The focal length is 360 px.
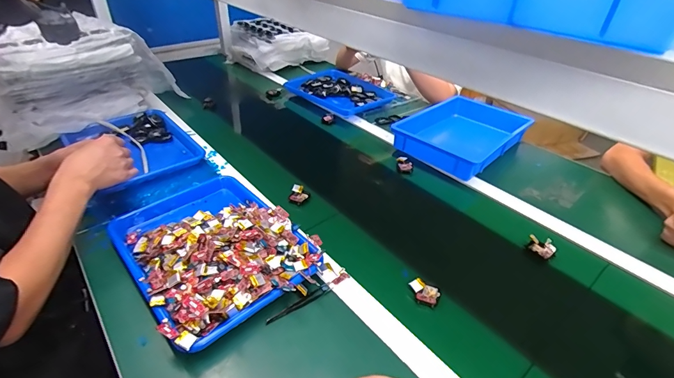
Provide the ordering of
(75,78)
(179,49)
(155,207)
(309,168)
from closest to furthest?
(155,207) < (75,78) < (309,168) < (179,49)

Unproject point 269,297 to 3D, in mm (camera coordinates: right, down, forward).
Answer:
(-98, 158, 519)

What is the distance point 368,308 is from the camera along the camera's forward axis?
0.560 metres

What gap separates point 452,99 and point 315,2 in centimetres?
72.7

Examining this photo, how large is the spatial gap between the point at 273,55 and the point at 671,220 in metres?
1.217

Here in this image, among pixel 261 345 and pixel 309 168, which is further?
pixel 309 168

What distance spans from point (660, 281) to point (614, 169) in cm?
30.4

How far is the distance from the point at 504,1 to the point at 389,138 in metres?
0.791

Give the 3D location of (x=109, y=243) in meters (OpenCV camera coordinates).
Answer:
(-0.403, 0.097, 0.632)

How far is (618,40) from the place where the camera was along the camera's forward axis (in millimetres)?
226

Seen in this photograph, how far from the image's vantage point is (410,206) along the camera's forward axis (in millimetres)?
1500

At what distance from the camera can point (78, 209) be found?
0.567 m

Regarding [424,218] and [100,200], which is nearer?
[100,200]

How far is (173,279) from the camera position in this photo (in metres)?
0.513

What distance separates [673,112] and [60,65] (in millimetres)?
1059

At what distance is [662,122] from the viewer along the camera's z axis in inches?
8.85

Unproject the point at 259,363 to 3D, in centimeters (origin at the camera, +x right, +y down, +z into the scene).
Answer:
(-10.4, 23.6, 48.1)

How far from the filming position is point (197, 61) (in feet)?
5.093

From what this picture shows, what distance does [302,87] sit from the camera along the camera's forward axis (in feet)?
3.910

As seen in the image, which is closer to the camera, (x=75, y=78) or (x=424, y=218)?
(x=75, y=78)

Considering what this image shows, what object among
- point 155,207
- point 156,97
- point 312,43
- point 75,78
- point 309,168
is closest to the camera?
point 155,207

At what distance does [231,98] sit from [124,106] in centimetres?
38.3

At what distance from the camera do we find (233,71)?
4.860 feet
